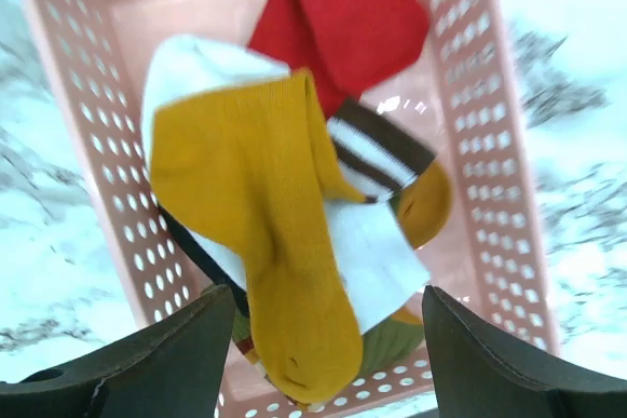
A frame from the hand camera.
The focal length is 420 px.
Operator: Would at least one of these be false in the camera view: 'the mustard yellow sock @ (244, 169) is left of the gripper', 'the gripper is right of the mustard yellow sock @ (244, 169)'?
Robot: no
Operator: If someone said the camera shows the mustard yellow sock @ (244, 169) on the gripper's right, would you agree or disagree?
Robot: disagree
